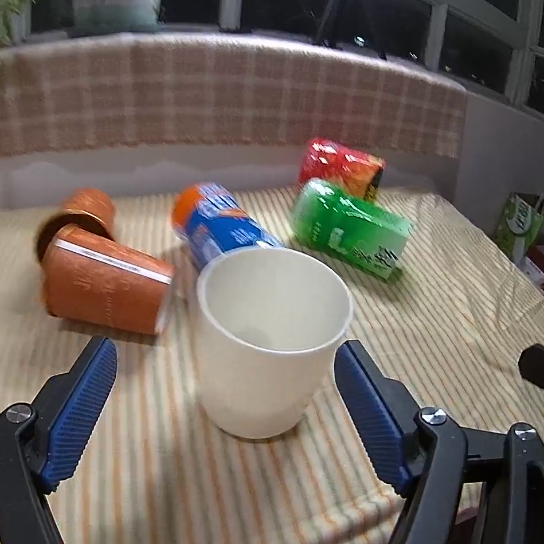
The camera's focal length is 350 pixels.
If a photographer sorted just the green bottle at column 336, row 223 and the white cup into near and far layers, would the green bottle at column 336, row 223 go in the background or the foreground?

The background

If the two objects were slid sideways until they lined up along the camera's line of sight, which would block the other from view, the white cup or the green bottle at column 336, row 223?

The white cup

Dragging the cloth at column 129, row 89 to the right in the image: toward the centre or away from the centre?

Toward the centre

